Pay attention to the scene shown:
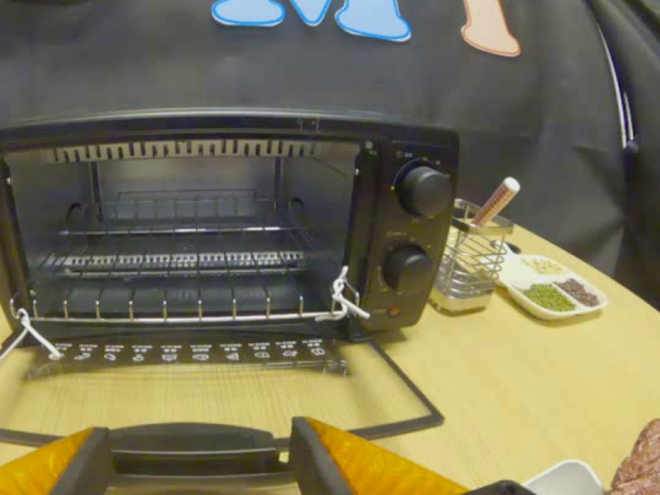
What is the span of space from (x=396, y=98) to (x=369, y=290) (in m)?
0.48

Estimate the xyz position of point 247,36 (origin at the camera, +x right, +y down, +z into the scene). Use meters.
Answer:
(-0.095, -0.370, 0.517)

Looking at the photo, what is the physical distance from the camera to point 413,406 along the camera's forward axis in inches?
10.05

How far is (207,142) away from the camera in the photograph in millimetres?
215

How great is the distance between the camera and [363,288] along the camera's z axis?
29.2cm

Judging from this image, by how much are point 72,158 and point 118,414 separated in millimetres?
195

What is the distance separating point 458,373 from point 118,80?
59.1cm

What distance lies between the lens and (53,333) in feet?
0.81

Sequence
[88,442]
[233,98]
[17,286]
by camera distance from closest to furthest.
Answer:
1. [88,442]
2. [17,286]
3. [233,98]

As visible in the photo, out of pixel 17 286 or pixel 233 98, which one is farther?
pixel 233 98

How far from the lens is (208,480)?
0.464 ft

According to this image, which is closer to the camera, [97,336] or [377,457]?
[377,457]

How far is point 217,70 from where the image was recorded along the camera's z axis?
0.52 metres

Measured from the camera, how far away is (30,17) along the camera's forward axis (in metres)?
0.36

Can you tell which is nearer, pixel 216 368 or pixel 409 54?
pixel 216 368

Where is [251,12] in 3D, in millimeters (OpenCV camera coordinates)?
(-83, -414, 503)

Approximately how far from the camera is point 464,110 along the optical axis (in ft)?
2.29

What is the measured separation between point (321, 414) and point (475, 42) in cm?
79.1

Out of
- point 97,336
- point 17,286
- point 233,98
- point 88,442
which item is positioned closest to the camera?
point 88,442

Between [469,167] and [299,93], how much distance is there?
380mm

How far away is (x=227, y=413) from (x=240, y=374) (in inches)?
1.75

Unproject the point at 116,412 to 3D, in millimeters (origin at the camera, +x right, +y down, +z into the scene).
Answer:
(-132, 127, 209)

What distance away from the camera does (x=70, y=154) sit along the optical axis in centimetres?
19.4
